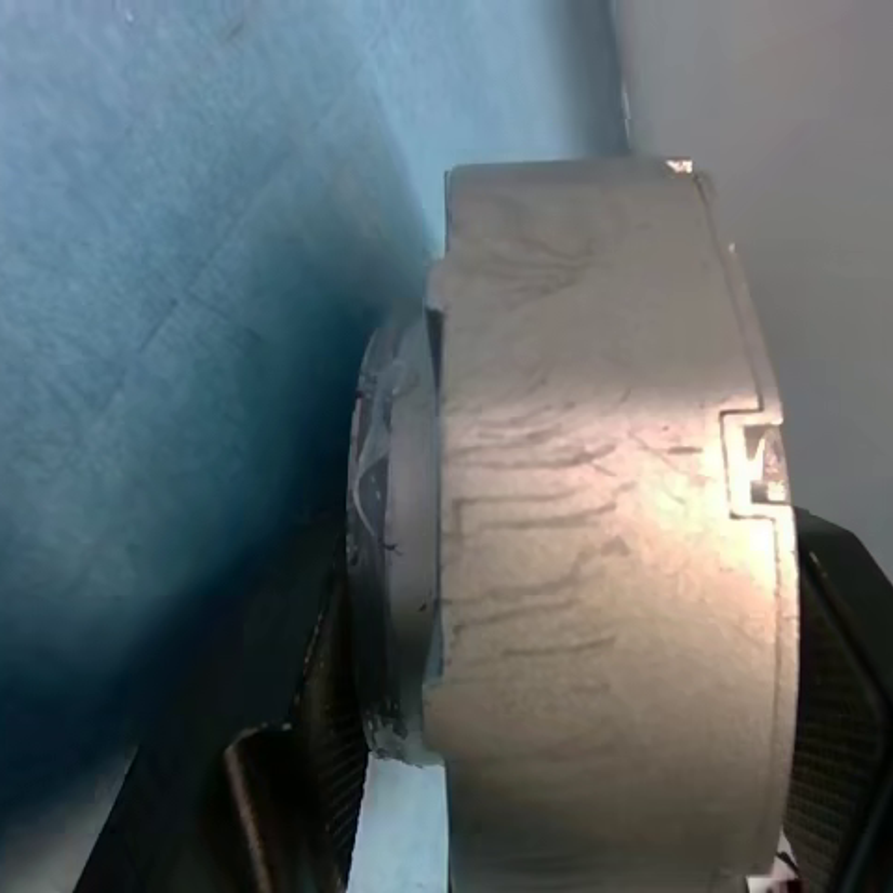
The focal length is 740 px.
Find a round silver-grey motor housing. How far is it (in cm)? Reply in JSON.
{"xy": [603, 521], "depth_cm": 6.2}
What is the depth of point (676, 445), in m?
0.064
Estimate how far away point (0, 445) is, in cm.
6.5
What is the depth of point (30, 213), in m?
0.068
